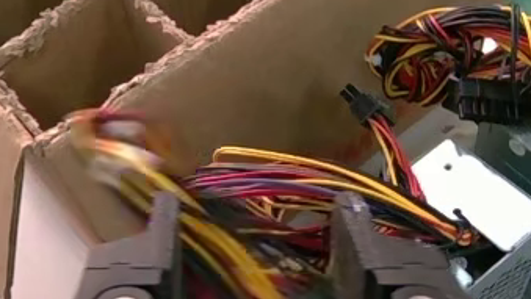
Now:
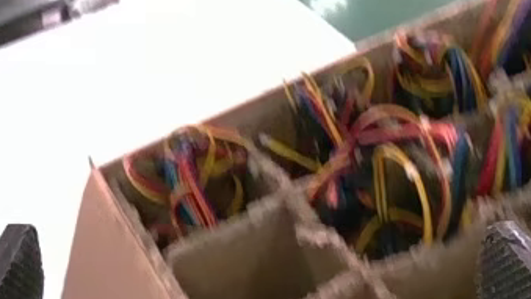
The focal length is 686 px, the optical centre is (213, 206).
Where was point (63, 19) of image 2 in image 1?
out of view
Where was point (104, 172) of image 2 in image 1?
out of view
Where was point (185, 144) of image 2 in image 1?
out of view
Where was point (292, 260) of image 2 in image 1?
out of view
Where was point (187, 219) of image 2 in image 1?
out of view
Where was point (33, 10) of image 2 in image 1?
out of view
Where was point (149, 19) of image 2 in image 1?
out of view
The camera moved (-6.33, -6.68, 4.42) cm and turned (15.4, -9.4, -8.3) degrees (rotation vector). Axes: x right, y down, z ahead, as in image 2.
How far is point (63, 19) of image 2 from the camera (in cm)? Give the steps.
In image 1: out of view, so can't triangulate
Depth ≈ 177.5 cm
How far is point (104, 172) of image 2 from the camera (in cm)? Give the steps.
In image 1: out of view, so can't triangulate
Depth ≈ 46.2 cm
